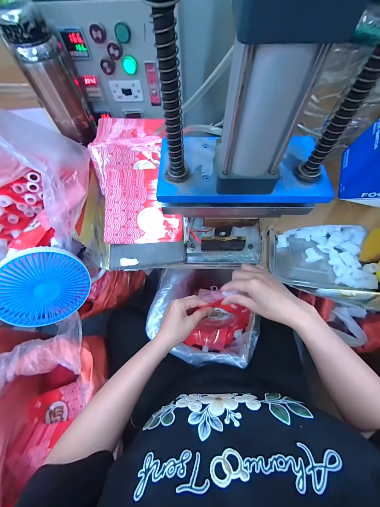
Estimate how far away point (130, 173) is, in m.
0.471
